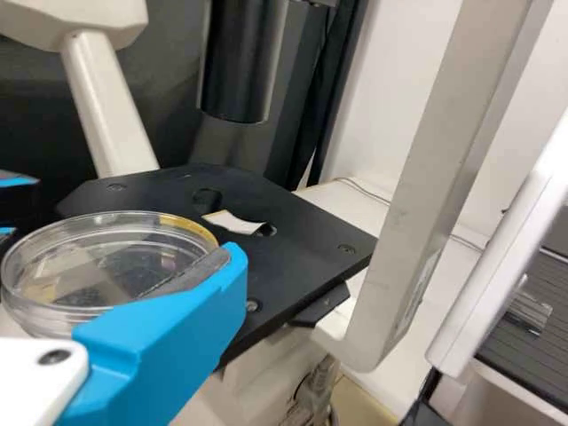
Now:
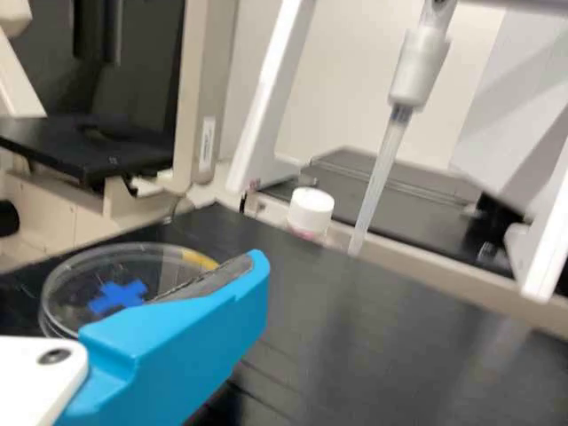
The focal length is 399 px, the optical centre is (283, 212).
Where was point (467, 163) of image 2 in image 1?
out of view
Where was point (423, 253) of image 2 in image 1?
out of view
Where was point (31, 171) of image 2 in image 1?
hidden
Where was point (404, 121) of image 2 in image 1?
out of view
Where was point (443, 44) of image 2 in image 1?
out of view
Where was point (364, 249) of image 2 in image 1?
out of view
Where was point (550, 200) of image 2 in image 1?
out of view
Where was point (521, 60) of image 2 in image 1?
out of view
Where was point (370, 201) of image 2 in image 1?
out of view
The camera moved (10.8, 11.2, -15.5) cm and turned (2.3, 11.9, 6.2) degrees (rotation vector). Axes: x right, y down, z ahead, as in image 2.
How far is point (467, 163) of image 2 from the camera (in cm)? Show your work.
Same point in image 1: out of view, so can't triangulate
Depth by eye ≈ 56.2 cm
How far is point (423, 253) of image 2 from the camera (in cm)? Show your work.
Same point in image 1: out of view, so can't triangulate
Depth by eye ≈ 38.0 cm
